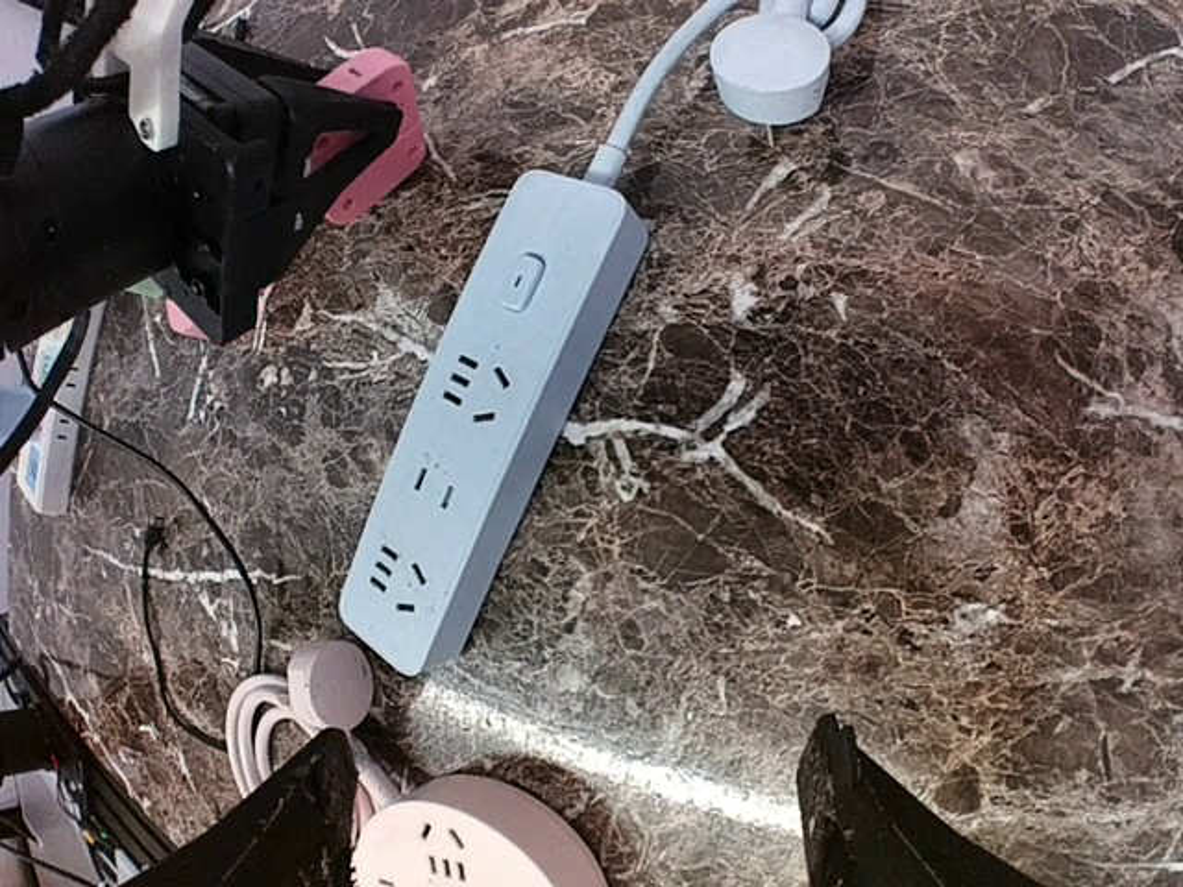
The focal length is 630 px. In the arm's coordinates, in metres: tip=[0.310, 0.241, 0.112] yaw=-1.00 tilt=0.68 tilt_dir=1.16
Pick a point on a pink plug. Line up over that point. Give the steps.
Pink plug: at (379, 74)
Going straight down, the gripper lands at: (714, 644)
Offset right in the picture ≈ -0.094 m
Offset up in the picture ≈ 0.192 m
Picture right, in the arm's axes = (cos(yaw), sin(yaw)) = (cos(-1.00), sin(-1.00)) = (0.540, -0.841)
Picture up, in the arm's axes = (-sin(yaw), cos(yaw)) = (0.841, 0.540)
Move = offset right * picture right + offset up * picture up = -0.094 * (0.540, -0.841) + 0.192 * (0.841, 0.540) = (0.111, 0.183) m
Target = tip + move = (0.310, 0.241) + (0.111, 0.183) = (0.421, 0.424) m
Distance to move = sqrt(0.111^2 + 0.183^2) = 0.214 m
Lined up before the move (within 0.02 m)? 0.214 >= 0.02, so no
